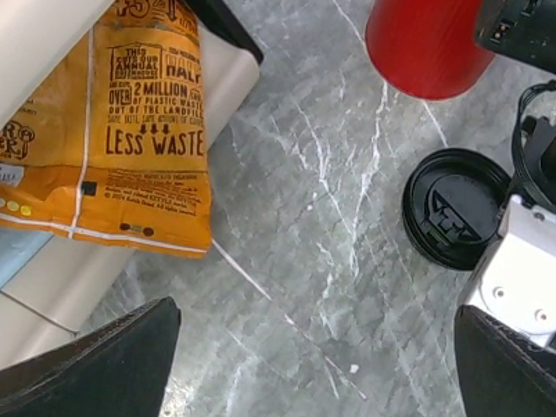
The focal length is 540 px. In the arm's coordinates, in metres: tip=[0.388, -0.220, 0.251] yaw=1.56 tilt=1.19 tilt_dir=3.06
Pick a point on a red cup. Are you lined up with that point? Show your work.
Red cup: at (424, 50)
Where the gripper would land, going straight down: (272, 378)
Gap right in the image ≈ 0.097 m
Gap up in the image ≈ 0.231 m
Image right, in the arm's axes = (cos(yaw), sin(yaw)) = (cos(1.56), sin(1.56)) = (0.011, 1.000)
Image up, in the arm's axes = (-sin(yaw), cos(yaw)) = (-1.000, 0.011)
Move = gap right × image right + gap up × image up = 0.097 × (0.011, 1.000) + 0.231 × (-1.000, 0.011) = (-0.230, 0.100) m
New position = tip + move = (0.388, -0.220) + (-0.230, 0.100) = (0.158, -0.120) m
Length of the move = √((-0.230)² + 0.100²) = 0.251 m
Lined up (within 0.02 m)? 0.251 ≥ 0.02, so no
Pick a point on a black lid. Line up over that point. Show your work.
Black lid: at (455, 191)
Where the gripper would land, going straight down: (272, 378)
Gap right in the image ≈ 0.131 m
Gap up in the image ≈ 0.139 m
Image right, in the arm's axes = (cos(yaw), sin(yaw)) = (cos(1.56), sin(1.56)) = (0.011, 1.000)
Image up, in the arm's axes = (-sin(yaw), cos(yaw)) = (-1.000, 0.011)
Move = gap right × image right + gap up × image up = 0.131 × (0.011, 1.000) + 0.139 × (-1.000, 0.011) = (-0.138, 0.133) m
New position = tip + move = (0.388, -0.220) + (-0.138, 0.133) = (0.250, -0.087) m
Length of the move = √((-0.138)² + 0.133²) = 0.192 m
Lined up already (within 0.02 m)? 0.192 ≥ 0.02, so no
